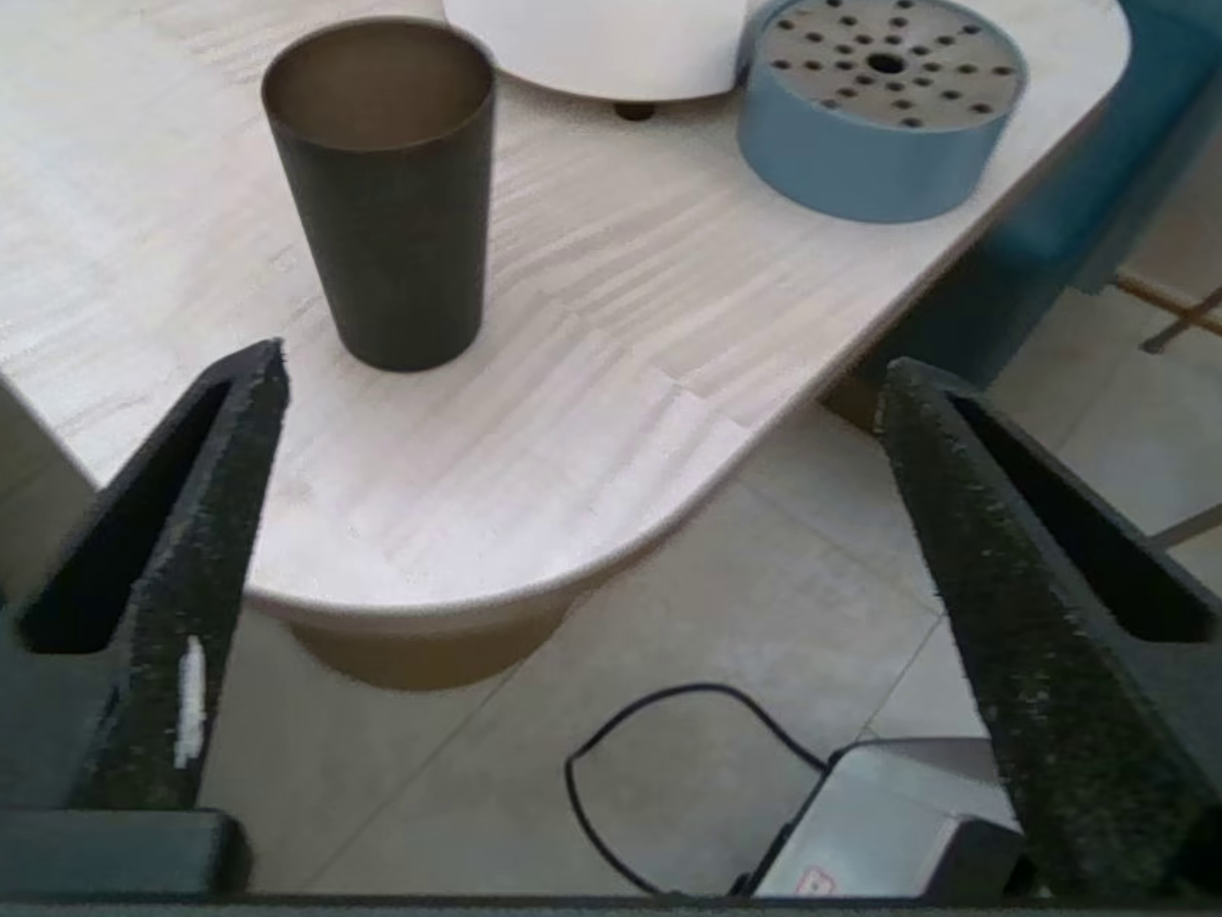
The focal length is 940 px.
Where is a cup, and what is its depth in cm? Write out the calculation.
Pixel: (378, 88)
Edge pixels: (368, 363), (381, 17)
Size in pixels = sqrt((381 - 368)^2 + (363 - 17)^2) = 346 px
Physical size: about 14.0 cm
Depth = focal length * physical size / size in pixels = 940 * 14.0 / 346 = 38.0 cm
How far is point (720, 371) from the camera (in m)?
0.415
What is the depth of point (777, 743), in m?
1.030
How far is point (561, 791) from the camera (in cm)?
100.2
